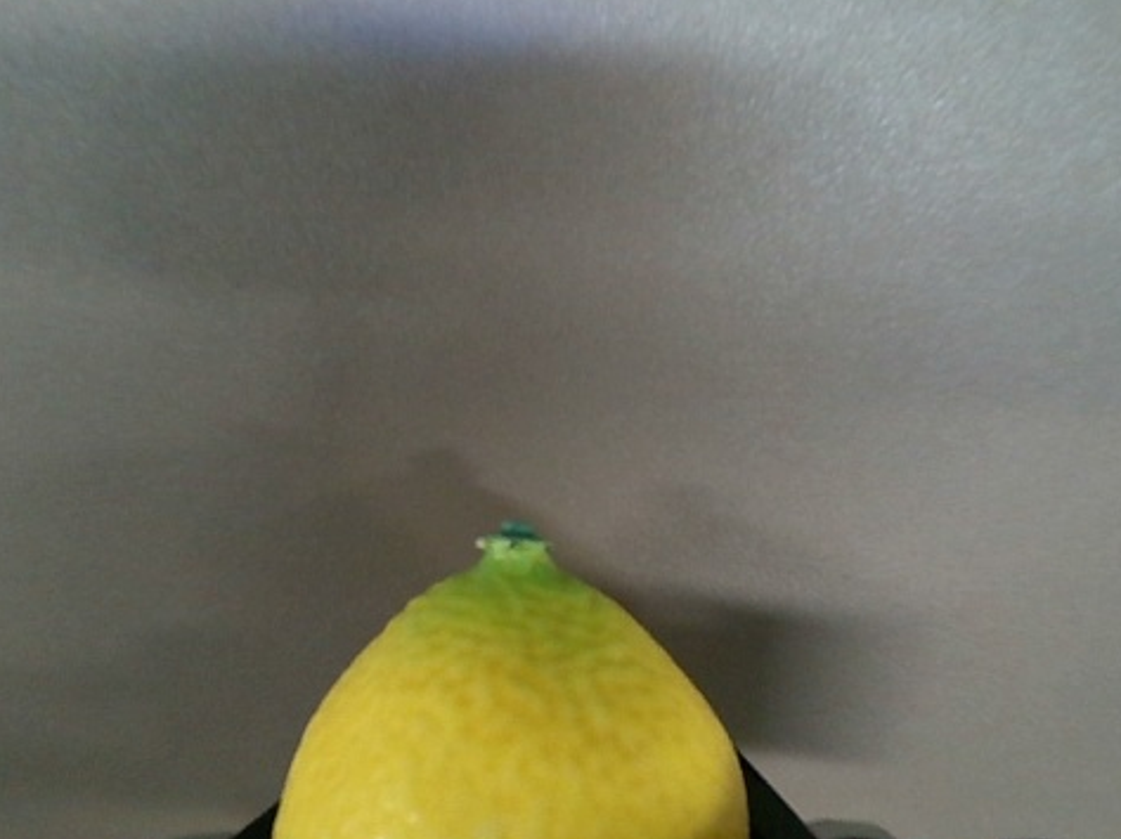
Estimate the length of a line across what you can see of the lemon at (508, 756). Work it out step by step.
Real span ≈ 5.4 cm
Edge pixels: (294, 756), (736, 756)
Span in pixels = 736 - 294 = 442 px
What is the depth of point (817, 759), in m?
0.17
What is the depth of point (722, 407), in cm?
14.5
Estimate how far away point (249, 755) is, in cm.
16.7
